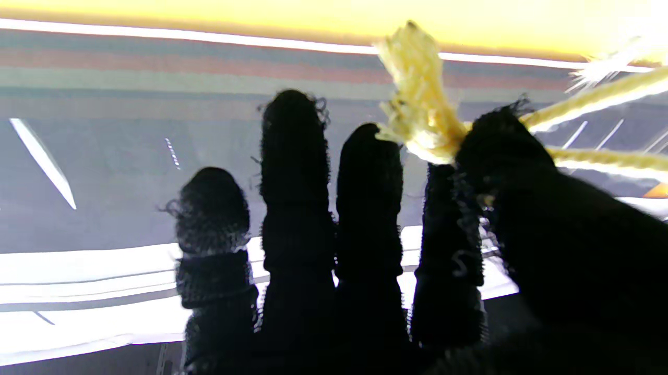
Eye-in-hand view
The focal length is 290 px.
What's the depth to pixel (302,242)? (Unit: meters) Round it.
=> 0.09 m
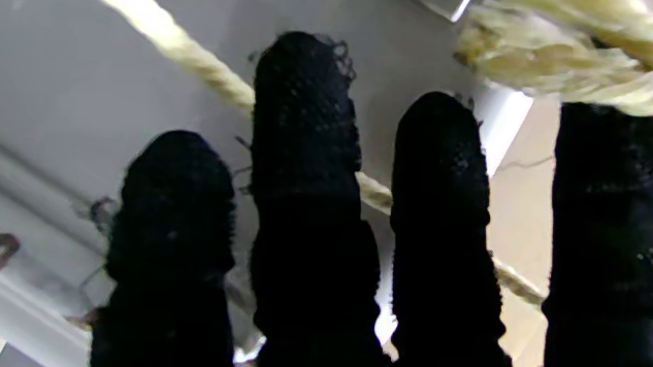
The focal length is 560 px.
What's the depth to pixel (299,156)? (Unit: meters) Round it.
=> 0.09 m
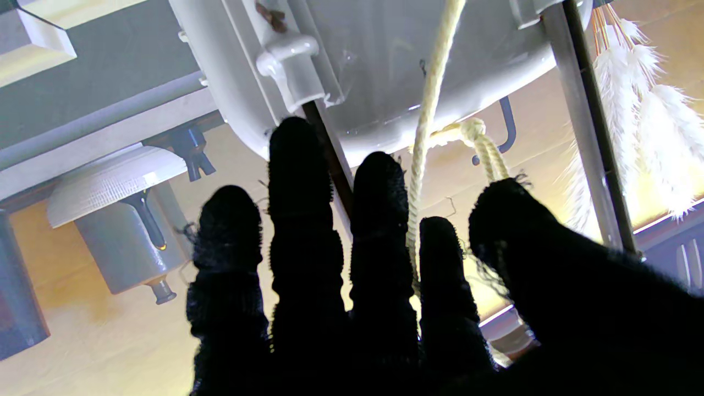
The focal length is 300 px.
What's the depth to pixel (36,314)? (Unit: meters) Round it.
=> 0.29 m
